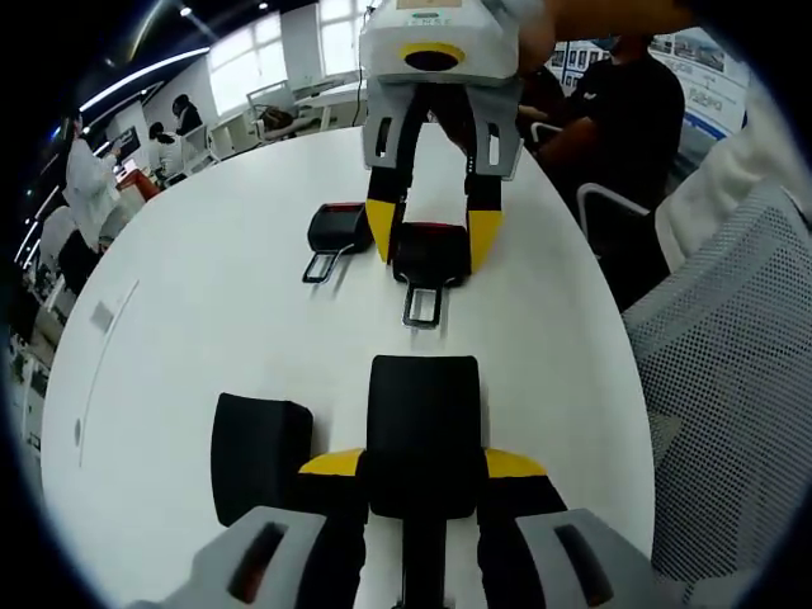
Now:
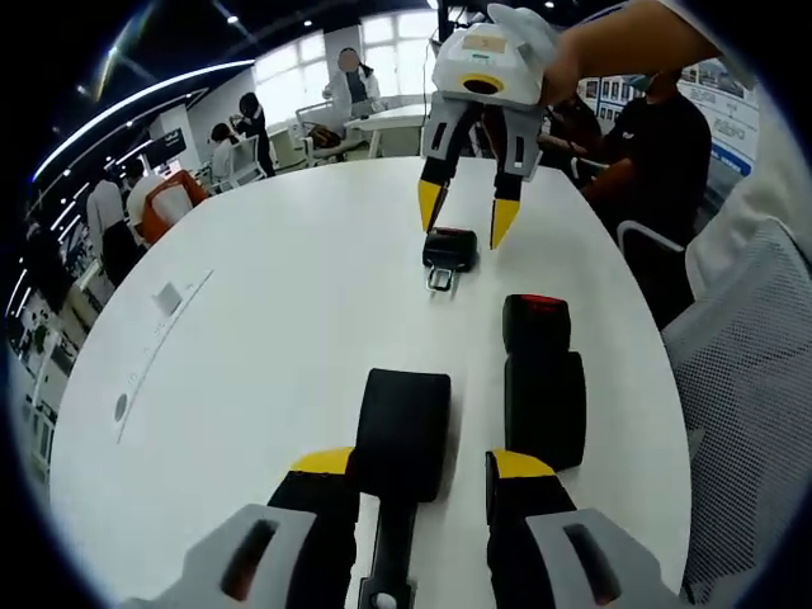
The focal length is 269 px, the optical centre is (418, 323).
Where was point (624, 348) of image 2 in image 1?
[567, 340]
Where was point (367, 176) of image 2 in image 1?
[291, 155]
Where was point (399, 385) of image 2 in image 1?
[236, 410]
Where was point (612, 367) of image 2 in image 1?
[545, 369]
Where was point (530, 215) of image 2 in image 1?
[459, 177]
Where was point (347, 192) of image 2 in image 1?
[266, 175]
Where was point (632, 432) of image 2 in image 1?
[570, 459]
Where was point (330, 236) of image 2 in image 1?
[235, 228]
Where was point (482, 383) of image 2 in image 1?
[354, 399]
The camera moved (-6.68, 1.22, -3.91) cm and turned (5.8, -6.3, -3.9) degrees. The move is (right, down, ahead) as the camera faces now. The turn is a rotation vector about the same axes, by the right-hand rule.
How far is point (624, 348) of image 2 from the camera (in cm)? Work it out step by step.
In image 1: (567, 340)
Lens distortion: too large to triangulate
Estimated depth ≈ 18.5 cm
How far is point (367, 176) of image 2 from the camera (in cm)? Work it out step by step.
In image 1: (291, 155)
Lens distortion: too large to triangulate
Estimated depth ≈ 48.1 cm
